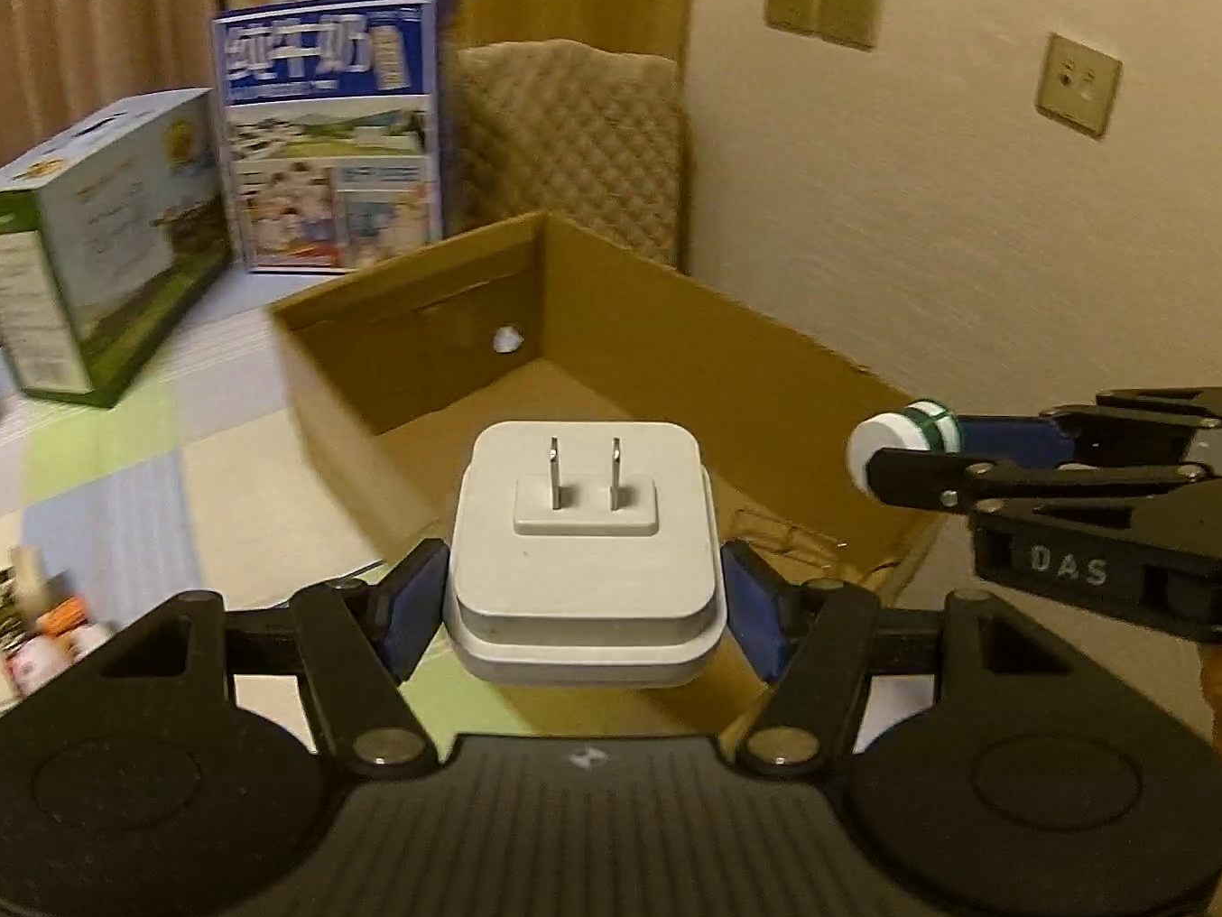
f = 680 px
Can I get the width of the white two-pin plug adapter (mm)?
55

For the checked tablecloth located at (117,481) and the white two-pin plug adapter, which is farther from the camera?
checked tablecloth

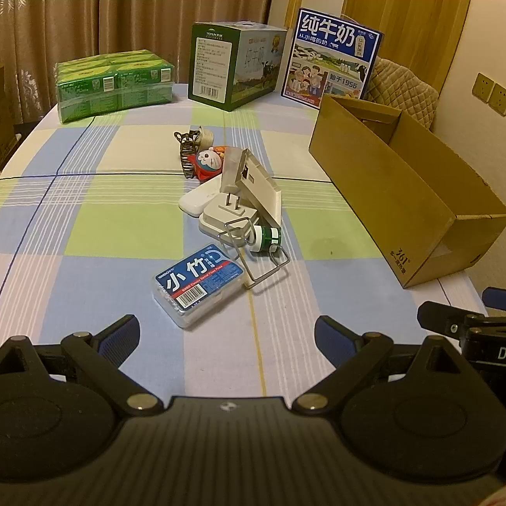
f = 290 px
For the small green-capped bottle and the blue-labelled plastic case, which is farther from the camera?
small green-capped bottle

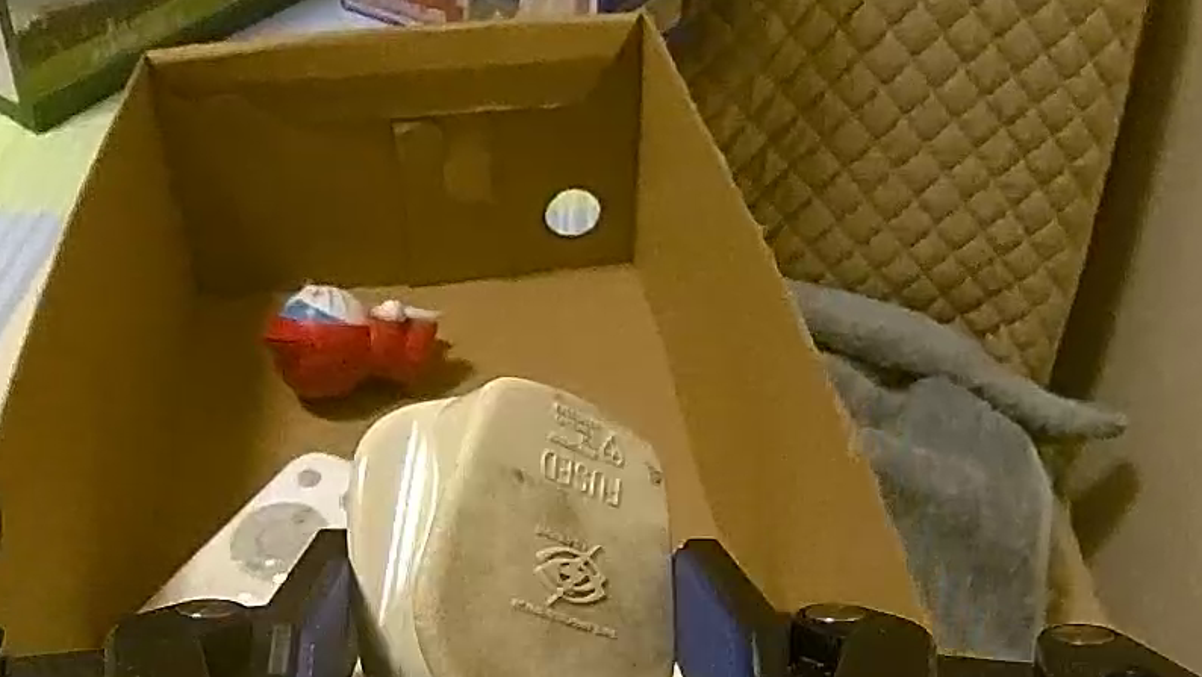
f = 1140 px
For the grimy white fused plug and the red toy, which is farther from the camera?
red toy

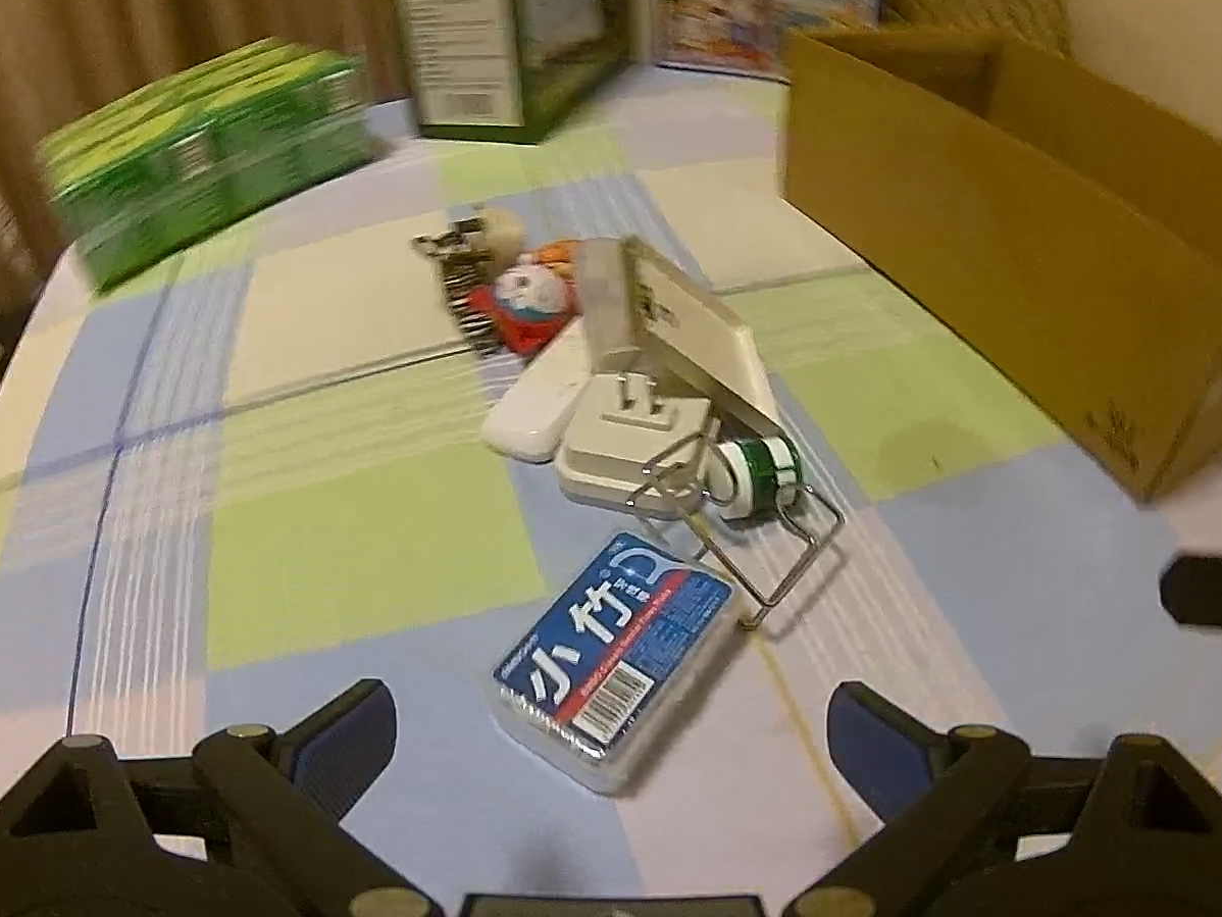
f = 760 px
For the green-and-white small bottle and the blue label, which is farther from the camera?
green-and-white small bottle

